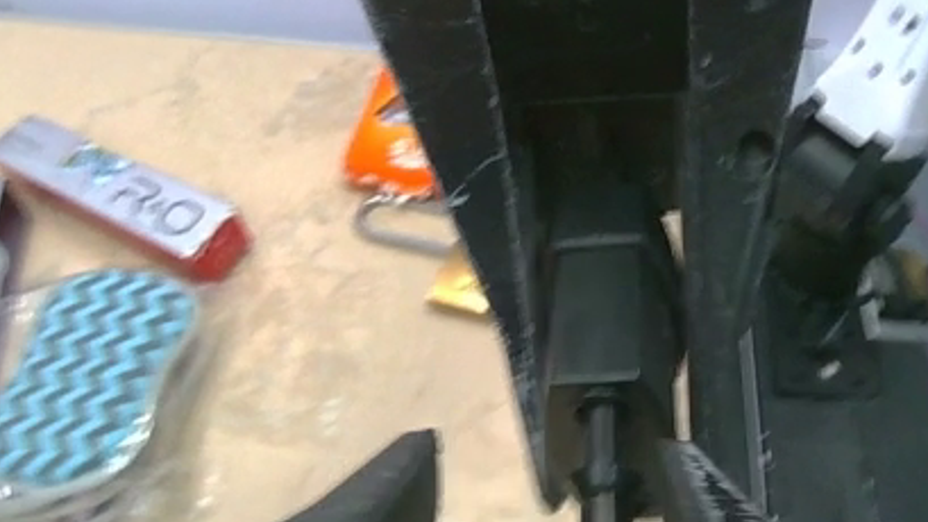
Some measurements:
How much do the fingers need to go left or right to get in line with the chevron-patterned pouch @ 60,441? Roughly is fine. 27 cm left
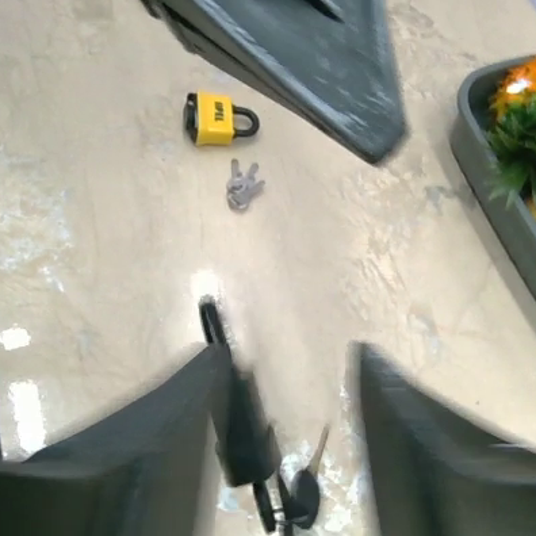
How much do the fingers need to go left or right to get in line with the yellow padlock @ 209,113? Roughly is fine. 7 cm left
